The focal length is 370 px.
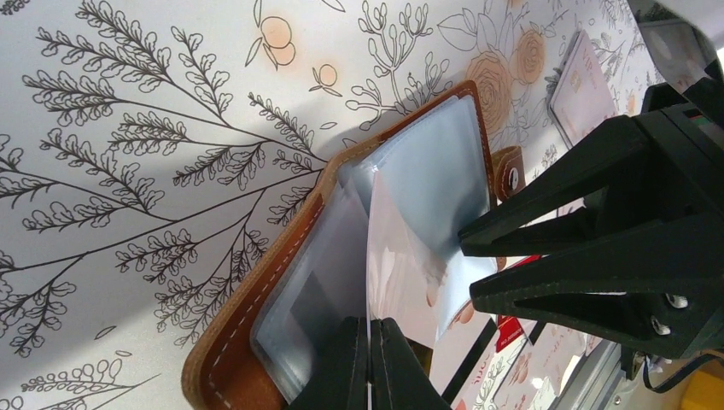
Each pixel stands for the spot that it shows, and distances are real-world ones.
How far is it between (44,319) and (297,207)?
6.9 cm

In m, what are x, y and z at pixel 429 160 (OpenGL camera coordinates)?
(0.024, 0.016, -0.138)

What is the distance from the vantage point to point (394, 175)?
0.419ft

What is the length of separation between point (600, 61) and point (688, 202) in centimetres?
16.2

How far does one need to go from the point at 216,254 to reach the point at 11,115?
5.5 cm

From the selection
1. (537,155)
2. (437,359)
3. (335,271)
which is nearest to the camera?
(335,271)

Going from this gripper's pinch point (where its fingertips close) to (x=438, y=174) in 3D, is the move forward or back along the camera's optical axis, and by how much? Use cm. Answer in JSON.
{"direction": "forward", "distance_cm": 4.8}

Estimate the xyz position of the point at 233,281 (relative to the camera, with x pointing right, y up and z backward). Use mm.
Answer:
(-40, -24, -112)

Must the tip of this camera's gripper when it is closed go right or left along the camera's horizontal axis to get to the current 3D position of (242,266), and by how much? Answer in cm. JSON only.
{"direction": "left", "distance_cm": 3.9}

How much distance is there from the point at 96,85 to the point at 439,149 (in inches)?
4.21

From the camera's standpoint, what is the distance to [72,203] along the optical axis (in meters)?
0.09

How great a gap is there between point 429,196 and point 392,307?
0.04 metres

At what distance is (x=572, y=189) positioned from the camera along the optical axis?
0.455ft

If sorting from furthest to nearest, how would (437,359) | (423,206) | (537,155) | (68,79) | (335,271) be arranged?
(537,155), (437,359), (423,206), (335,271), (68,79)

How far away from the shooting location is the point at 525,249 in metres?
0.17

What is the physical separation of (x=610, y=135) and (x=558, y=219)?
0.05 metres

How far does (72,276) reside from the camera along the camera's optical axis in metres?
0.09

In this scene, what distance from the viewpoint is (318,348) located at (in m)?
0.11

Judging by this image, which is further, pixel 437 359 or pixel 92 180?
pixel 437 359

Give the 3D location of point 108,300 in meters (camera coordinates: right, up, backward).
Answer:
(-0.065, -0.024, -0.092)

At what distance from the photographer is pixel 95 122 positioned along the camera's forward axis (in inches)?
3.32

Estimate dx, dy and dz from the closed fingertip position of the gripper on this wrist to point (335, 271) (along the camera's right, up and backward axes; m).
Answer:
(-0.010, 0.015, -0.014)

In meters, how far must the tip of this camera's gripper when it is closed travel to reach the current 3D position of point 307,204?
0.04

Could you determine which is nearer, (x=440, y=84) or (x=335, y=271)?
(x=335, y=271)

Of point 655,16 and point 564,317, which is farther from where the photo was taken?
point 564,317

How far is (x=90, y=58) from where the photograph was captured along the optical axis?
0.269 ft

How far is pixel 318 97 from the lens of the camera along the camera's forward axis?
0.390ft
